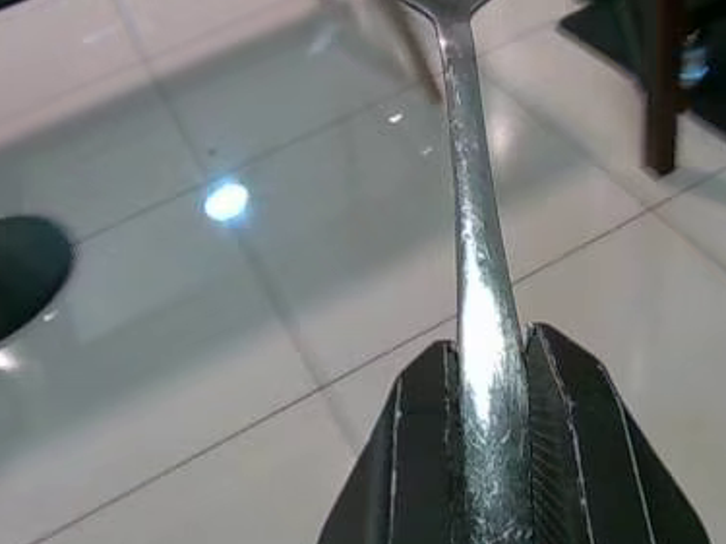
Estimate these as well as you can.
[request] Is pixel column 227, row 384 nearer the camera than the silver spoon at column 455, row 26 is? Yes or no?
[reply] No.
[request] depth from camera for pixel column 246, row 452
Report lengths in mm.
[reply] 977 mm, roughly.
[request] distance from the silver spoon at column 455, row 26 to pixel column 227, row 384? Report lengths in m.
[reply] Approximately 0.961 m.
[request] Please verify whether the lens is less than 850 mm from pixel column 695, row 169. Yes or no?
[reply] No.
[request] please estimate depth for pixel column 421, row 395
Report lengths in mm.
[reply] 88 mm or so.
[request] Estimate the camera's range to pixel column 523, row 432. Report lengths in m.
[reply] The depth is 0.087 m.
